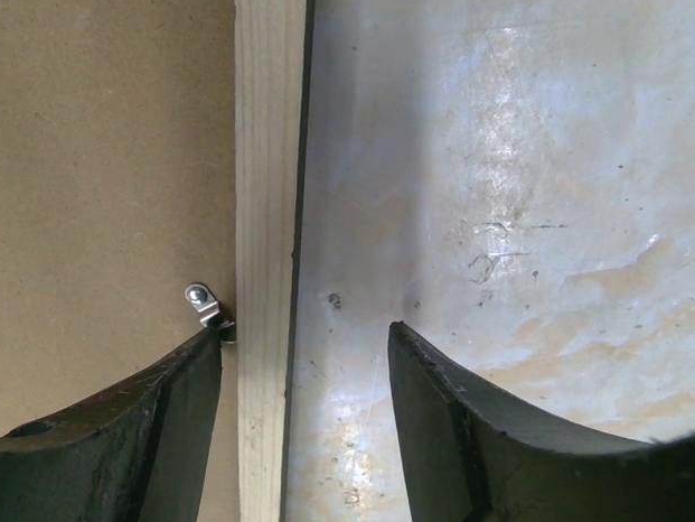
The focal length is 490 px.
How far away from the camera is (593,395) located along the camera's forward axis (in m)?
0.17

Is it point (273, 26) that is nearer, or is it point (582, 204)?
point (273, 26)

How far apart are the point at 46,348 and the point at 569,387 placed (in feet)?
0.58

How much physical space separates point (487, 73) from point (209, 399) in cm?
11.0

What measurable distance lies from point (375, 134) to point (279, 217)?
0.112ft

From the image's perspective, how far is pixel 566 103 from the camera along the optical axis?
0.412ft

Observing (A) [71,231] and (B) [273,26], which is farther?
(A) [71,231]

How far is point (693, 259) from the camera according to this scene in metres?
0.14

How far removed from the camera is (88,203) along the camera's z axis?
0.14 metres

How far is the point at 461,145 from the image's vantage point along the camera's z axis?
13.1 cm

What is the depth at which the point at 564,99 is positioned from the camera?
0.12 meters

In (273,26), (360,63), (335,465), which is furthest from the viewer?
(335,465)

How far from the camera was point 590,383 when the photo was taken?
0.17 meters

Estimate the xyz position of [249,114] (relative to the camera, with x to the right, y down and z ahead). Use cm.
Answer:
(-2.3, -3.4, 11.1)

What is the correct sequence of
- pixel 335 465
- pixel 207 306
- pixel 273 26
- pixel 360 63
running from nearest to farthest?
pixel 273 26
pixel 360 63
pixel 207 306
pixel 335 465

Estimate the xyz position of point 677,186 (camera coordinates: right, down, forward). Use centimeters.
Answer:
(8.8, -2.0, 13.4)

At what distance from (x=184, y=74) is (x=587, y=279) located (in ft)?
0.42

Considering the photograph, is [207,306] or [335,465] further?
[335,465]

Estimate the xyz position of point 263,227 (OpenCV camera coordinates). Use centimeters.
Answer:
(-2.2, -0.9, 12.6)

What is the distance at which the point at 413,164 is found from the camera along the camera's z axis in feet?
0.44

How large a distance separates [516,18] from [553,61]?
14 millimetres

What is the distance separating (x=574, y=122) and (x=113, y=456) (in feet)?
0.42

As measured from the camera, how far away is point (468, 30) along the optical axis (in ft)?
0.39
